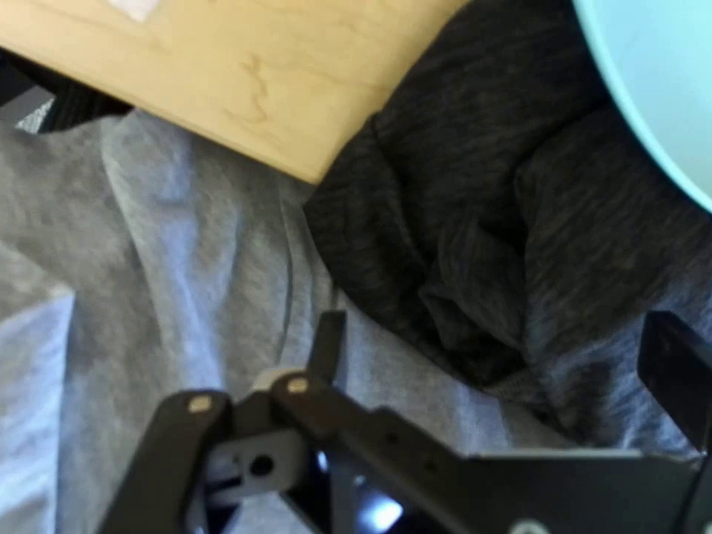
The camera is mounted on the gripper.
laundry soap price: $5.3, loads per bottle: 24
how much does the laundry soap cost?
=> it costs $5.3
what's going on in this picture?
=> a black gripper is over some crumpled grey and dark cloth, with a light wooden surface and part of a light blue round item at the top.
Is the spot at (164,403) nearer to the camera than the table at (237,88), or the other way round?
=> spot at (164,403)
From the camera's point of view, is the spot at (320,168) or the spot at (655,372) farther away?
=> spot at (320,168)
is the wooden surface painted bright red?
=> no, it's a light tan wood colour.
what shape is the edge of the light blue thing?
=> its edge is curved, like part of a circle.
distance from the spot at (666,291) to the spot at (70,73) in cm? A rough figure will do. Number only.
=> 19
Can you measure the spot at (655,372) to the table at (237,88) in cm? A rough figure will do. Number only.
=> 15
